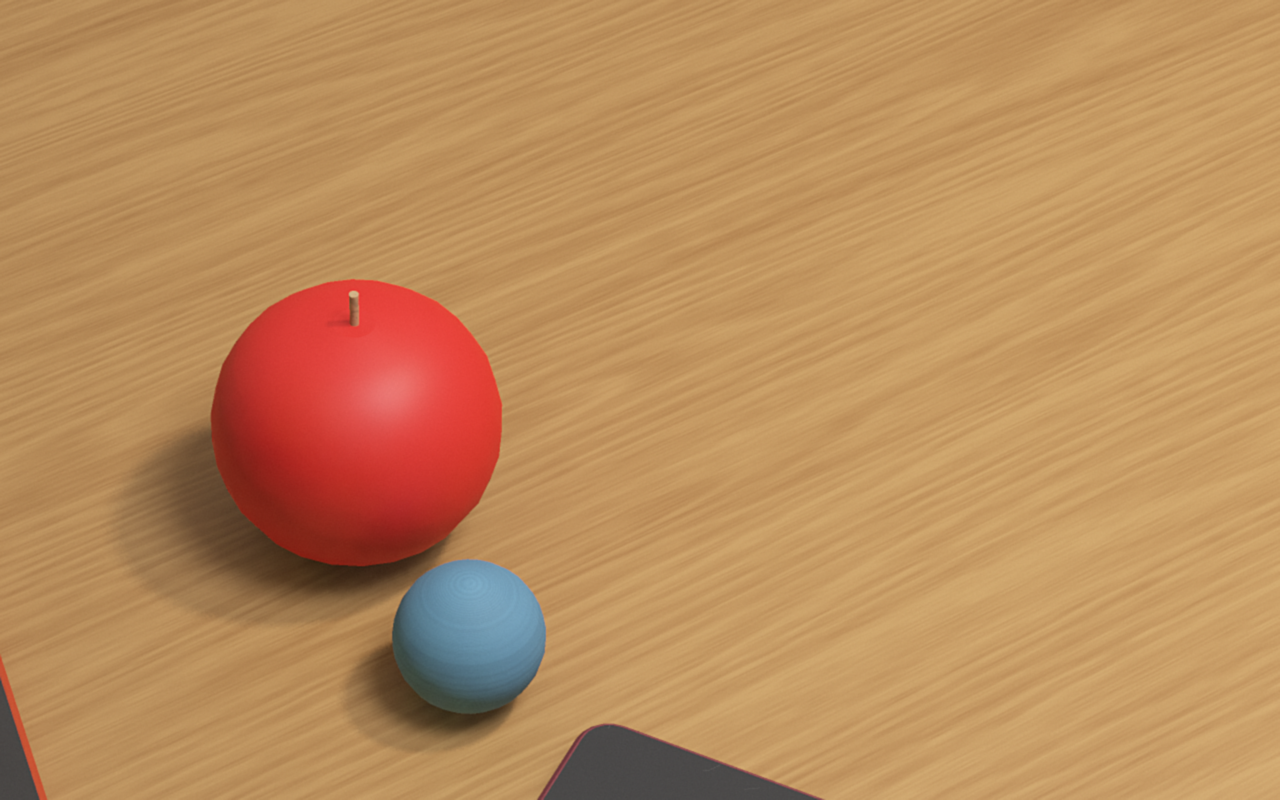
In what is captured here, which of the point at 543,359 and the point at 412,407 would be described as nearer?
the point at 412,407

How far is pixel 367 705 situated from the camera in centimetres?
100.1

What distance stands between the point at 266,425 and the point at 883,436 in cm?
18.7

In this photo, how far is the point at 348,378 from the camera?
0.991 m

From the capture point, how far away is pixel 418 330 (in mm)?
1004

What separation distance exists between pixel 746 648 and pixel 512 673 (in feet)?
0.240

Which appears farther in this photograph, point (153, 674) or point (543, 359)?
point (543, 359)

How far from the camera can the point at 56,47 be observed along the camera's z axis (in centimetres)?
119.6

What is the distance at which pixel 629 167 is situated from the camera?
116.3 centimetres

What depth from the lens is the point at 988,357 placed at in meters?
1.106

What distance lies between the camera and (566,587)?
3.393 feet

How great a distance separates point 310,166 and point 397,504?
19.3 cm

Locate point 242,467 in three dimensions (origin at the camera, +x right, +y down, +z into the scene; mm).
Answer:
(-104, 18, 1003)

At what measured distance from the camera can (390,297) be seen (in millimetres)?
1013

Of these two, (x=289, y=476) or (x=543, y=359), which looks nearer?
(x=289, y=476)

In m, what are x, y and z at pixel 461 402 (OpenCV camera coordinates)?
(-0.047, 0.001, 1.002)

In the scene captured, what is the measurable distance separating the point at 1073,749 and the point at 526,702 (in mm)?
143

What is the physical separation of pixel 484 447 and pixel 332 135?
0.629 feet

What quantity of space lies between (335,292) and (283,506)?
59 millimetres

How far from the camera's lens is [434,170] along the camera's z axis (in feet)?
3.803

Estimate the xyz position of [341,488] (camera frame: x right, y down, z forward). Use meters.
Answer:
(-0.077, 0.023, 0.992)
